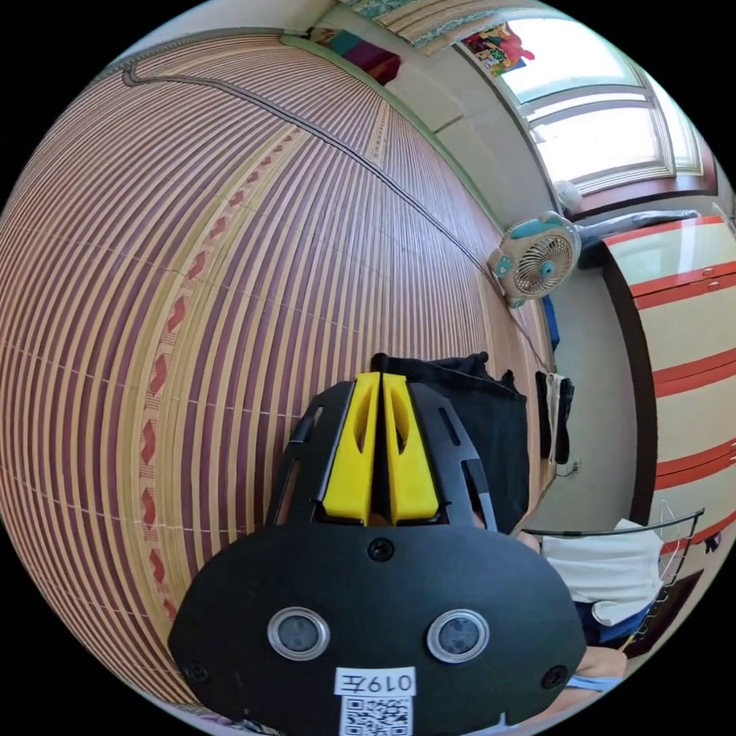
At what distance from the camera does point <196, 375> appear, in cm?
Approximately 13.1cm
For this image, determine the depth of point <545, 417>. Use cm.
Approximately 89.4cm
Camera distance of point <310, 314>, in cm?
Approximately 20.2cm
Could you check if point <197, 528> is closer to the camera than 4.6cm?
Nope
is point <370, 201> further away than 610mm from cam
Nope
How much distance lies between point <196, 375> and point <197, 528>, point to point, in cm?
Approximately 10.8cm
